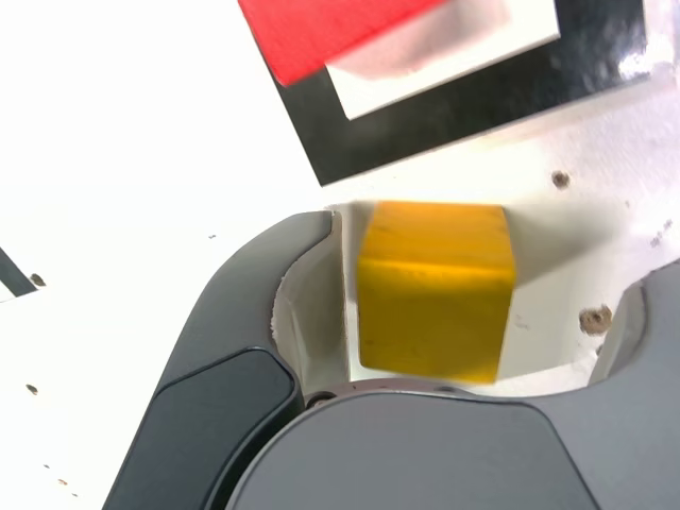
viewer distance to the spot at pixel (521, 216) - 5 inches
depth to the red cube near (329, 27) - 3 inches
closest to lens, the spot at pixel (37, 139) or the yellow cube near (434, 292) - The yellow cube near (434, 292)
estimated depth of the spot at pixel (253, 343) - 3 inches
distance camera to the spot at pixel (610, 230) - 5 inches
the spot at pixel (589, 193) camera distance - 5 inches
